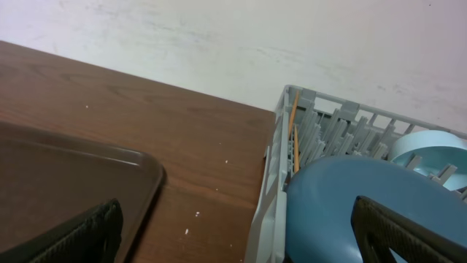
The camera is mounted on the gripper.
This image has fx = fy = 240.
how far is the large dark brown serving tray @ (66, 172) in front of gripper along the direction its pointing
0.180 m
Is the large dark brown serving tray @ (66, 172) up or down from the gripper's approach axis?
down
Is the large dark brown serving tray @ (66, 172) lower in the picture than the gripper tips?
no
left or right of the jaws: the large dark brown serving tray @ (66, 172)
left
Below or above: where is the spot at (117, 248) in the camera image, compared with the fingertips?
below
